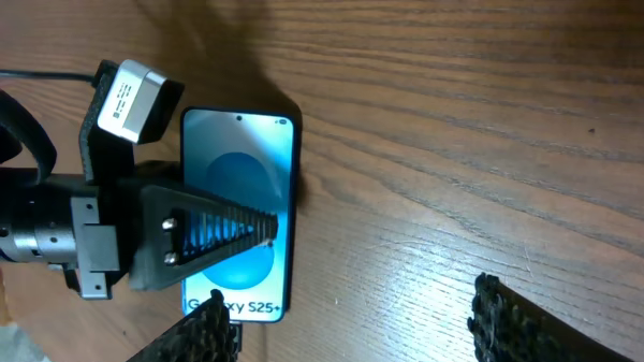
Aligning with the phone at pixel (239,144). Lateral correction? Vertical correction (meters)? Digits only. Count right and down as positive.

(-0.067, -0.004)

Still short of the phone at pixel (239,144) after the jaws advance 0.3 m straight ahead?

No

